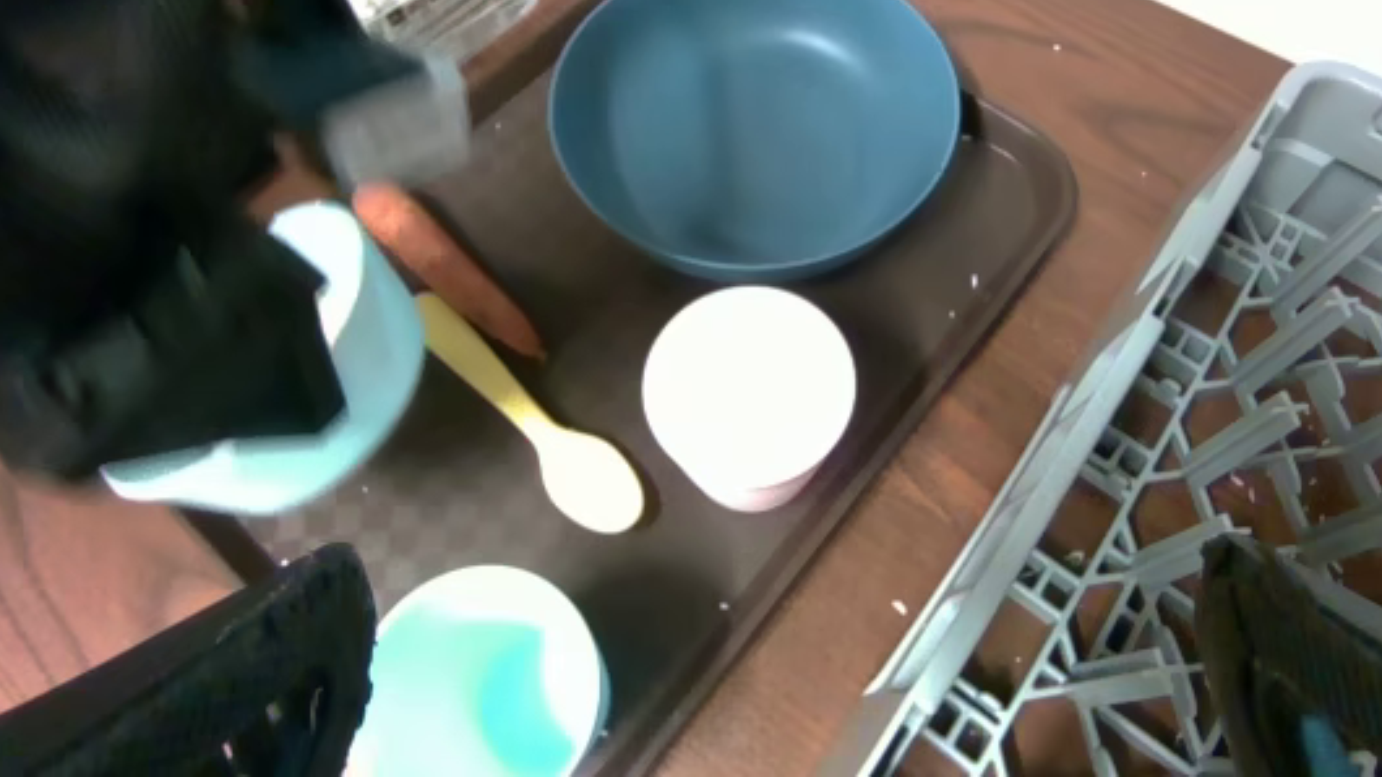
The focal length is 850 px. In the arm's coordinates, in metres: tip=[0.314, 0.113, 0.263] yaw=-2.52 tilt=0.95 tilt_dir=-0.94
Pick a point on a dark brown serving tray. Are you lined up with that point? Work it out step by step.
Dark brown serving tray: pixel (679, 582)
Where the gripper would land if it went straight down: (774, 737)
Gap right in the picture ≈ -0.040 m
Gap up in the picture ≈ 0.058 m
Picture right, in the arm's axes = (cos(yaw), sin(yaw)) = (cos(-2.52), sin(-2.52)) = (-0.813, -0.582)
Picture up, in the arm's axes = (-sin(yaw), cos(yaw)) = (0.582, -0.813)
Move = gap right × picture right + gap up × picture up = -0.040 × (-0.813, -0.582) + 0.058 × (0.582, -0.813) = (0.066, -0.024) m
New position = tip + move = (0.314, 0.113) + (0.066, -0.024) = (0.380, 0.089) m
Length of the move = √(0.066² + (-0.024)²) = 0.070 m
Lined up (within 0.02 m)? 0.070 ≥ 0.02, so no
